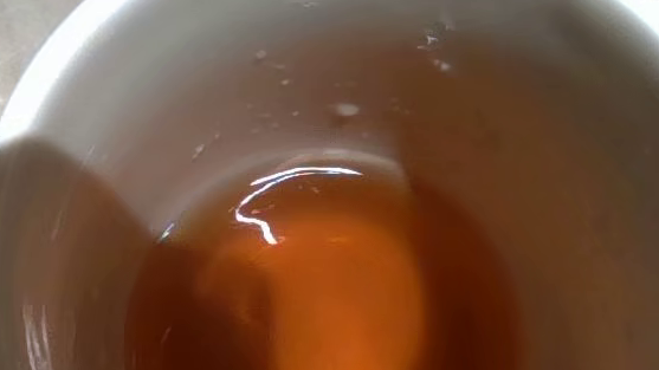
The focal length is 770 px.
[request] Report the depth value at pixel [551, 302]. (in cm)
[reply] 12.6 cm
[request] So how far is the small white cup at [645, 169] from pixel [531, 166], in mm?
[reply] 20 mm
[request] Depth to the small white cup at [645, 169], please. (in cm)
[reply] 10.7 cm
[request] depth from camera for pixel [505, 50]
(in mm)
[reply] 111 mm
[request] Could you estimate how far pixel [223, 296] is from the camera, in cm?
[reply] 14.0 cm
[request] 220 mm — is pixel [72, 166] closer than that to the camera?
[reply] yep
